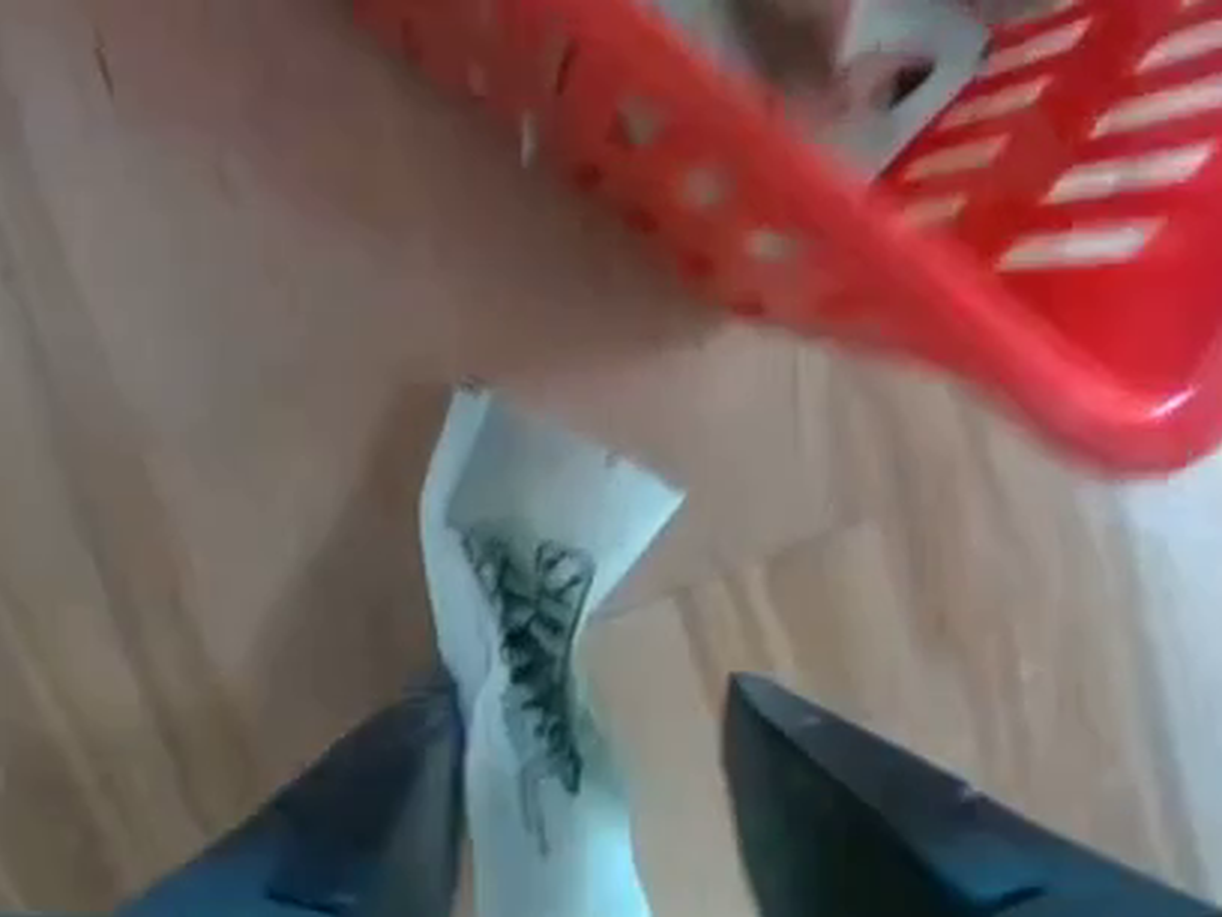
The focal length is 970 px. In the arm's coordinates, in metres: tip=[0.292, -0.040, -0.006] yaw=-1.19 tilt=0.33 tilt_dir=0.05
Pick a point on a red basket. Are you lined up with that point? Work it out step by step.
Red basket: at (1091, 250)
Going straight down, the gripper lands at: (594, 698)
Offset right in the picture ~ 0.032 m
Offset up in the picture ~ 0.043 m
Picture right, in the arm's axes = (cos(yaw), sin(yaw)) = (cos(-1.19), sin(-1.19)) = (0.372, -0.928)
Picture up, in the arm's axes = (-sin(yaw), cos(yaw)) = (0.928, 0.372)
Move = offset right * picture right + offset up * picture up = 0.032 * (0.372, -0.928) + 0.043 * (0.928, 0.372) = (0.052, -0.014) m
Goal = tip + move = (0.292, -0.040) + (0.052, -0.014) = (0.344, -0.054) m
Length of the move = sqrt(0.052**2 + (-0.014)**2) = 0.054 m
Lined up (within 0.02 m)? 0.054 >= 0.02, so no
